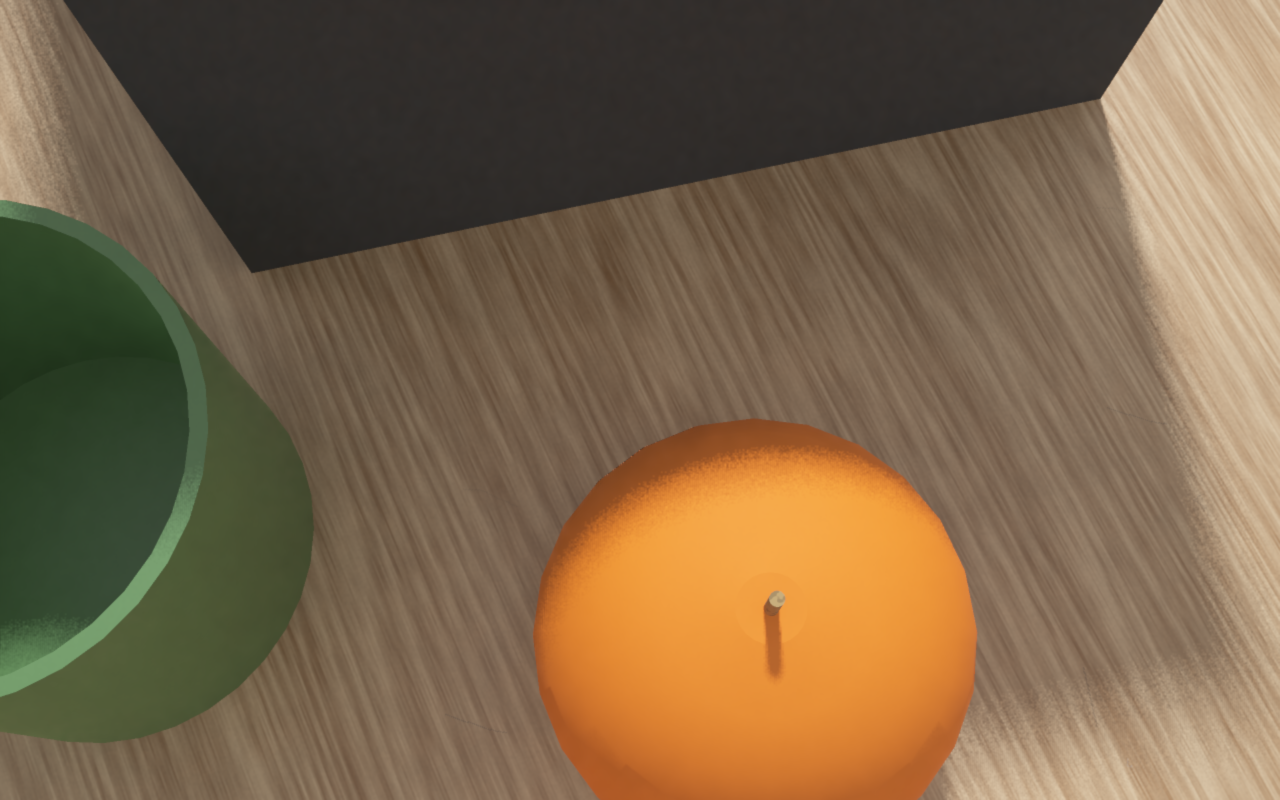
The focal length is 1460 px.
| depth to the spot at pixel column 574, row 372 | 13 in |
| the spot at pixel column 81, row 557 distance from lens | 12 in |
| the spot at pixel column 888, row 449 observed depth | 13 in |
| the spot at pixel column 822, row 384 depth value | 13 in |
